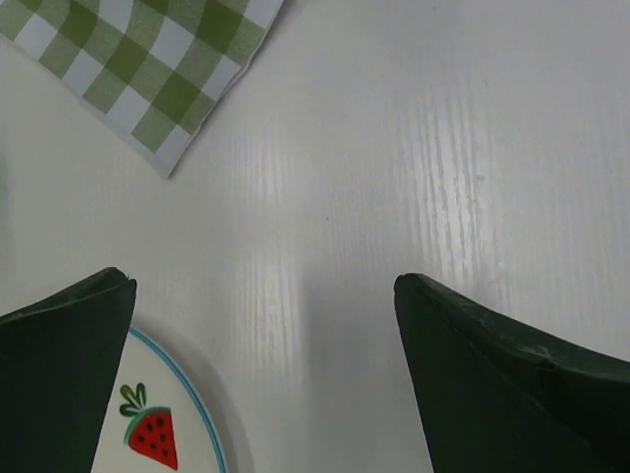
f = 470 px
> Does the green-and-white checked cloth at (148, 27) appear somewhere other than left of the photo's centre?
no
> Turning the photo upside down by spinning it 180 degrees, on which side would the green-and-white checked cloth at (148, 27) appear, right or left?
right
